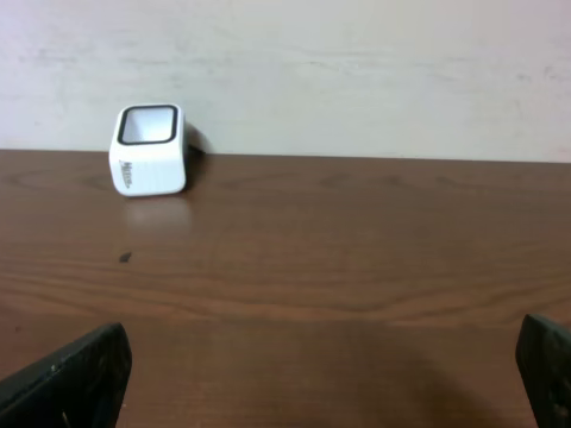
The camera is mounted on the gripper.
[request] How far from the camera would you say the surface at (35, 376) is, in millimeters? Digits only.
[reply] 70
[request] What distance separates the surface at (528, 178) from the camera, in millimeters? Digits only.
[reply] 520
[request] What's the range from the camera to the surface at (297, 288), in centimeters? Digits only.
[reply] 34.9
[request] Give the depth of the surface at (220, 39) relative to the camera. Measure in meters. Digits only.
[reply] 0.519
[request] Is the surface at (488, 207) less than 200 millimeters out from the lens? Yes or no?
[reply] No
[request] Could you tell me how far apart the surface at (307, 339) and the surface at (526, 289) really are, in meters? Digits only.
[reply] 0.207
